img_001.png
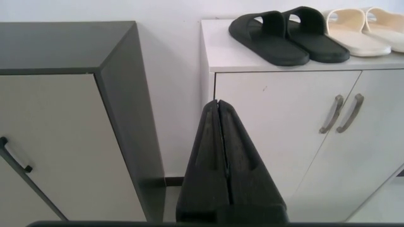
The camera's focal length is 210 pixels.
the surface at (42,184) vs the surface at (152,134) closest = the surface at (42,184)
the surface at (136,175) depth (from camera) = 49 centimeters
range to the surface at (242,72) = 33 centimeters
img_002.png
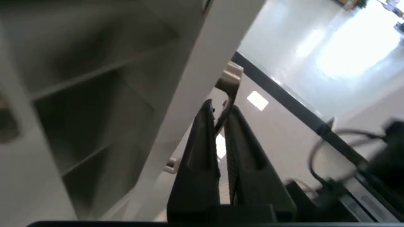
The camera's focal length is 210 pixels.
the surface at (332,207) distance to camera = 22 centimeters
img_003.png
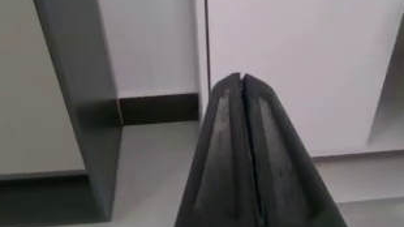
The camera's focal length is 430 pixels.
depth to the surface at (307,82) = 54 centimeters
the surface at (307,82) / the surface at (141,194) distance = 35 centimeters
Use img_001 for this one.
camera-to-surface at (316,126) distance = 42 centimeters
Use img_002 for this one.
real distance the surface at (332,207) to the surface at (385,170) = 6 centimeters
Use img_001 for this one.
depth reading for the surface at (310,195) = 61 centimeters
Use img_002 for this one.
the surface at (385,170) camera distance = 21 centimeters
